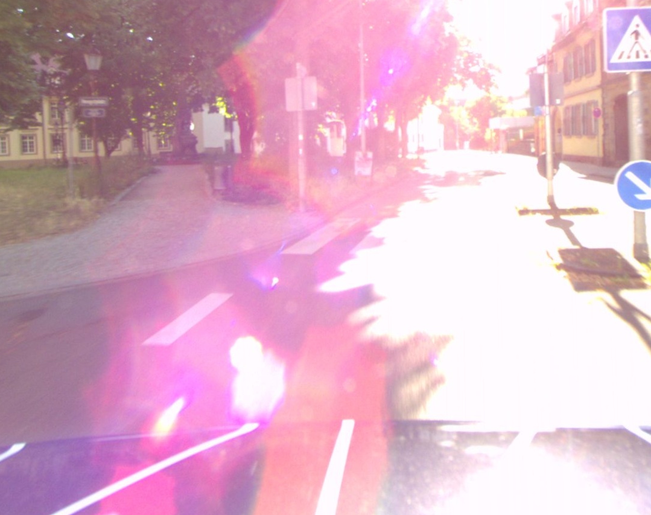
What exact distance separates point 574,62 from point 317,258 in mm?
31105

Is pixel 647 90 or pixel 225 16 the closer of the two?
pixel 225 16

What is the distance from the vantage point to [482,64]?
1502 inches

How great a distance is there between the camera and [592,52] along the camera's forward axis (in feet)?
96.5

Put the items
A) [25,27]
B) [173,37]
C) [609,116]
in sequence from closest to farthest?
[25,27], [173,37], [609,116]

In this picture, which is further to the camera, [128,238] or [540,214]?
[540,214]

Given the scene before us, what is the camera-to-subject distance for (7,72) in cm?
1760

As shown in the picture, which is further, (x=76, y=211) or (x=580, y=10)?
(x=580, y=10)

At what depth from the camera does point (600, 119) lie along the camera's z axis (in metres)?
28.3

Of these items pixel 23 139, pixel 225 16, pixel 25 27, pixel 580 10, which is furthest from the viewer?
pixel 23 139

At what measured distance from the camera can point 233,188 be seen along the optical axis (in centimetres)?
1423

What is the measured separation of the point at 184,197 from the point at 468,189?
8.82 m

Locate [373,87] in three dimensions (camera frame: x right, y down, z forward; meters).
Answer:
(2.27, -8.05, 25.01)

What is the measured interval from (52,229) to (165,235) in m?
1.91

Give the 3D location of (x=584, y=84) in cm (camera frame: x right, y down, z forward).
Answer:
(1546, -1019, 3067)

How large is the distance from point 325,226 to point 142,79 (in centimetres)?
3684

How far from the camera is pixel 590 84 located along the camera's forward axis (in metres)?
29.7

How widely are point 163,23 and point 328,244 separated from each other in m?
8.76

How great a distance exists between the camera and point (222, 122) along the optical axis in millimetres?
62767

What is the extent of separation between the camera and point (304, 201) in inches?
482

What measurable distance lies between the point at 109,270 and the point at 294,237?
3373mm

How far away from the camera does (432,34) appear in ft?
75.4

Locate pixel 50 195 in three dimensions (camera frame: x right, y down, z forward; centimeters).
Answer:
(-738, -175, 1511)
